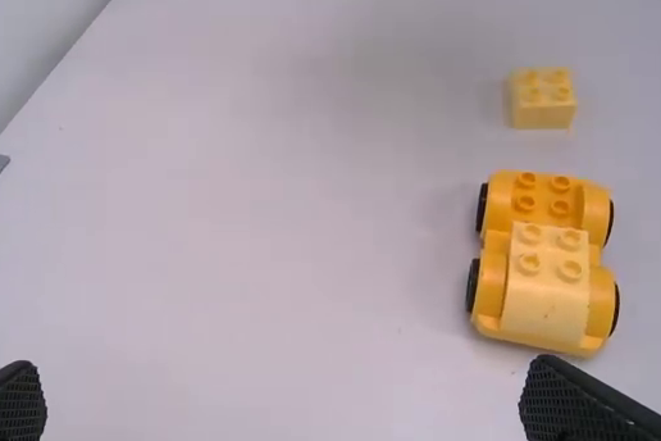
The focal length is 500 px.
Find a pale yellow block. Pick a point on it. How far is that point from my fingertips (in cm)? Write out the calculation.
Where the fingertips would meet: pixel (283, 386), depth ~ 9.5 cm
Pale yellow block: pixel (547, 269), depth ~ 21.4 cm
Forward = object depth - fingertip depth = 21.4 - 9.5 = 11.9 cm
Right of the fingertips ~ 11.4 cm
Down from the fingertips ~ -0.6 cm
Straight-line distance = sqrt(forward**2 + right**2 + down**2) = sqrt(11.9**2 + 11.4**2 + (-0.6)**2) = 16.5 cm
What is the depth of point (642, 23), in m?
0.352
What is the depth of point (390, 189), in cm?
30.6
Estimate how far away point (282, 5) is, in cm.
45.2
